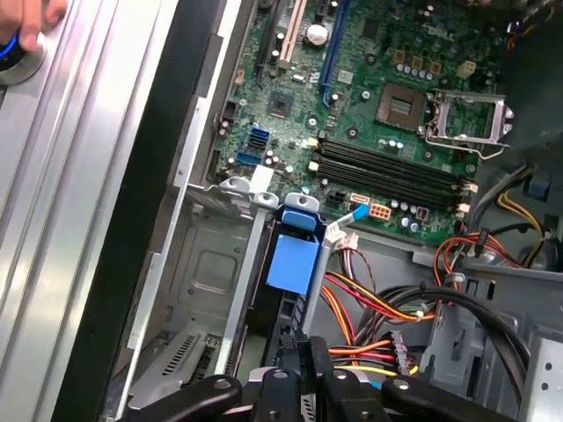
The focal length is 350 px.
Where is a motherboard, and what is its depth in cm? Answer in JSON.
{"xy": [340, 83], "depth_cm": 32.6}
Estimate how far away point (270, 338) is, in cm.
17.4
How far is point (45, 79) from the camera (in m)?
0.33
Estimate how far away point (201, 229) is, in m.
0.32
